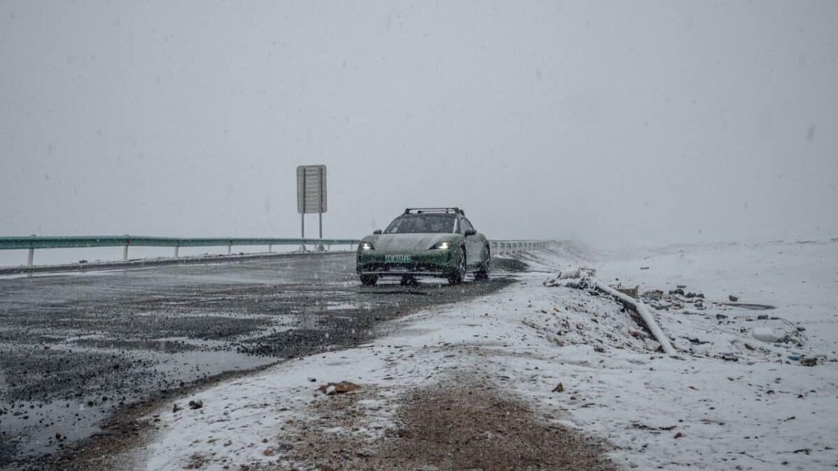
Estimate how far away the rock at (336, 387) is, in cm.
372.5
